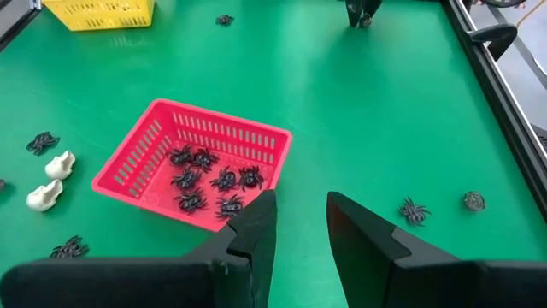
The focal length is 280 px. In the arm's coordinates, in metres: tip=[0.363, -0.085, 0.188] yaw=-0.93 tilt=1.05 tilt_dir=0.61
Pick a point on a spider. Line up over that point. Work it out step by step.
Spider: at (414, 210)
Where the gripper would land: (278, 301)
Offset right in the picture ≈ 0.146 m
Offset up in the picture ≈ 0.087 m
Picture right, in the arm's axes = (cos(yaw), sin(yaw)) = (cos(-0.93), sin(-0.93)) = (0.598, -0.802)
Picture up, in the arm's axes = (-sin(yaw), cos(yaw)) = (0.802, 0.598)
Move = offset right × picture right + offset up × picture up = 0.146 × (0.598, -0.802) + 0.087 × (0.802, 0.598) = (0.157, -0.065) m
Target = tip + move = (0.363, -0.085) + (0.157, -0.065) = (0.520, -0.150) m
Distance to move = √(0.157² + (-0.065)²) = 0.170 m
Already lined up (within 0.02 m)? 0.170 ≥ 0.02, so no
